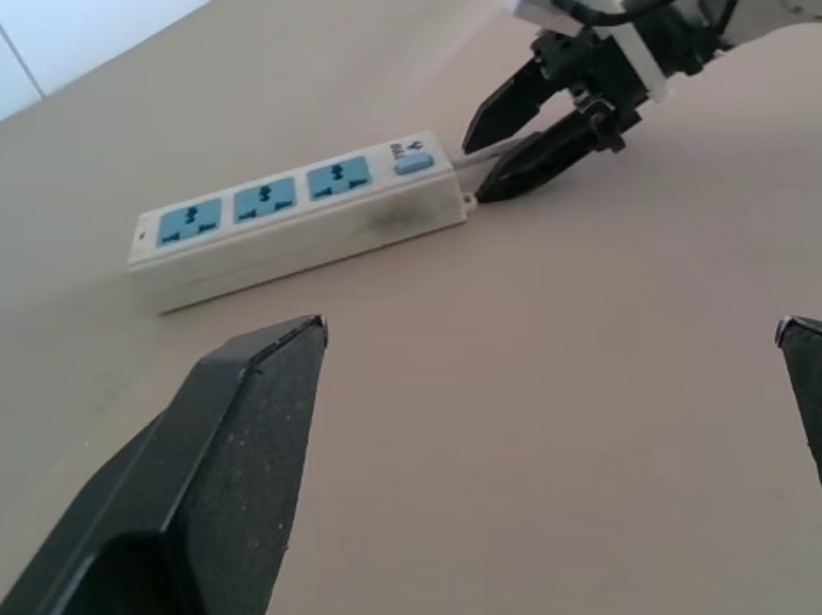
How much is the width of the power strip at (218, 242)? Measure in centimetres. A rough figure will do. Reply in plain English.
Around 5cm, I'd say.
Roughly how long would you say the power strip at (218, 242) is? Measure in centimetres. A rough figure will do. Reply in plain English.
I'd say 17cm.
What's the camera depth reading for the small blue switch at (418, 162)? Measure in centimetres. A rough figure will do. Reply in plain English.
Depth: 37cm.
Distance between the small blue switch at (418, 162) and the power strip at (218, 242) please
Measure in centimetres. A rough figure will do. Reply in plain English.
Approximately 11cm.
